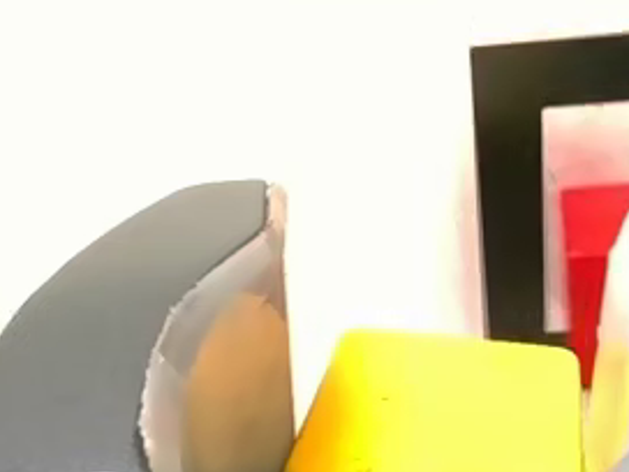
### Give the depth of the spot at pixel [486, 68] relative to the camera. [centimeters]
24.4 cm.

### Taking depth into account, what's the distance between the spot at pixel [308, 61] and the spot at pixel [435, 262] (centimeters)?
7.1 cm.

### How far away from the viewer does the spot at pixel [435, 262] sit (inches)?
10.7 in.

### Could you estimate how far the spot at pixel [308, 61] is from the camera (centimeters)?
25.2 cm.

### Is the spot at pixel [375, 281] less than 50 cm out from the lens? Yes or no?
Yes.

